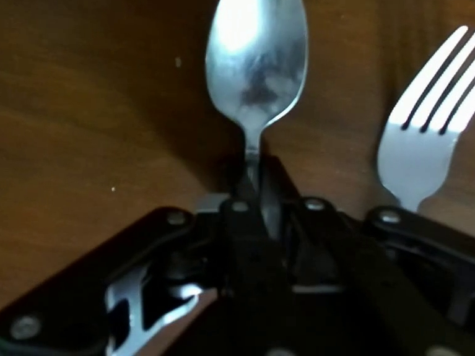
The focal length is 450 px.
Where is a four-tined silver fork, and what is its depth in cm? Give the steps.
Location: (425, 140)
Opposite edges: (405, 89), (467, 124)
Span in the image = sqrt((467 - 405)**2 + (124 - 89)**2) = 71 px
Real span ~ 2.7 cm
Depth = focal length * real span / span in the image = 450 * 2.7 / 71 = 17.1 cm
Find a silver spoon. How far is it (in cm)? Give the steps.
Location: (256, 41)
Opposite edges: (205, 61), (304, 81)
Span in the image = sqrt((304 - 205)**2 + (81 - 61)**2) = 101 px
Real span ~ 3.5 cm
Depth = focal length * real span / span in the image = 450 * 3.5 / 101 = 15.6 cm
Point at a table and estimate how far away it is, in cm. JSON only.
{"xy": [19, 171], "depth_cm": 17.3}
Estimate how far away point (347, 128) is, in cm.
16.8
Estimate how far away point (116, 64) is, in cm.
16.2
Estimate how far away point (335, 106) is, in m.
0.17
